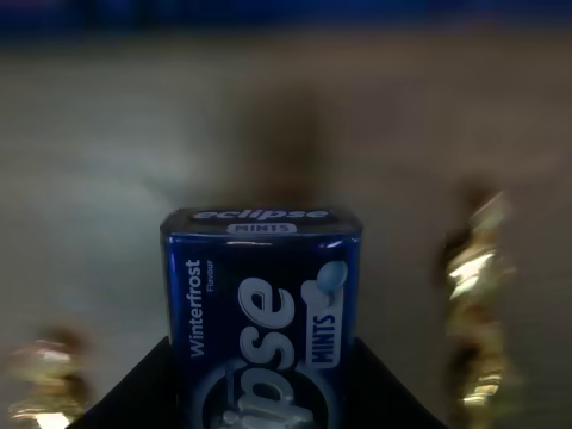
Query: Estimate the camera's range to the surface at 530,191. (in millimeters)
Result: 168 millimetres
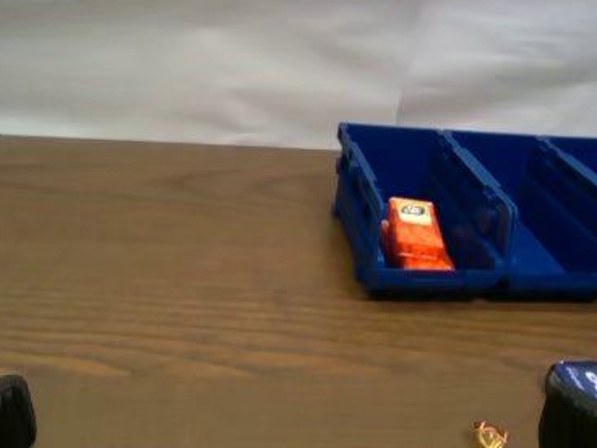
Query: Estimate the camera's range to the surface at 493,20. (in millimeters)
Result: 573 millimetres
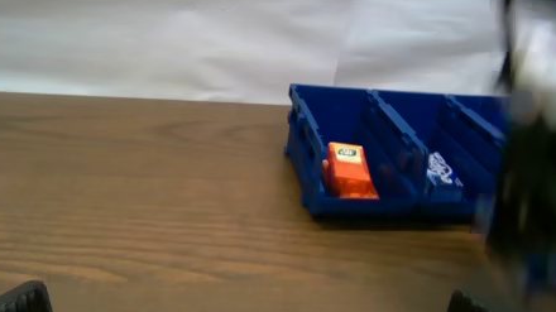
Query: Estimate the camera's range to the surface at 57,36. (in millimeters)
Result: 535 millimetres
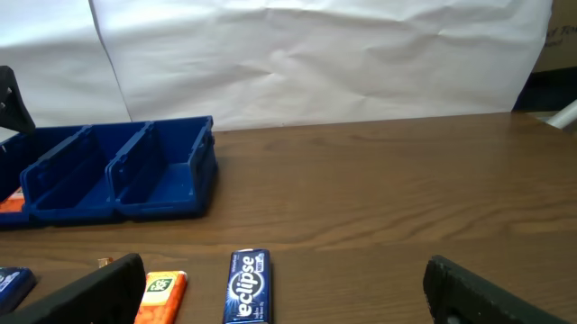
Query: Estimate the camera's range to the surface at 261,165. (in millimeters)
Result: 494 millimetres
